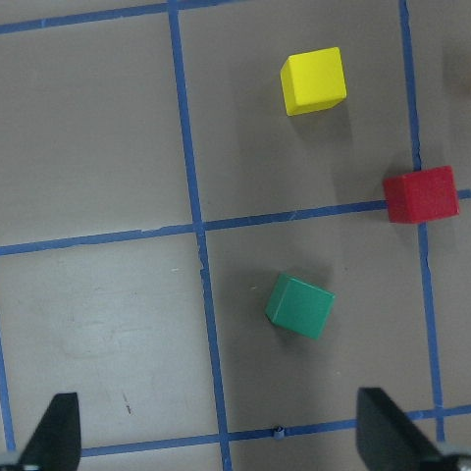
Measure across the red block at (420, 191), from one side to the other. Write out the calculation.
Real size ≈ 4.9 cm
Edges: (416, 171), (426, 220)
Size in pixels = √((426 − 416)² + (220 − 171)²) = 50 px
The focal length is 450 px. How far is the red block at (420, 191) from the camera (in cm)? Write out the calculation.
Depth = focal length × real size ÷ size in pixels = 450 × 4.9 ÷ 50 = 44.1 cm
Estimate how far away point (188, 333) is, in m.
0.51
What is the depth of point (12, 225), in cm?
50.1
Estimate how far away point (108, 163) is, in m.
0.50
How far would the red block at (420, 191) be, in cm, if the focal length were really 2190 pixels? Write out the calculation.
Depth = focal length × real size ÷ size in pixels = 2190 × 4.9 ÷ 50 = 214.6 cm
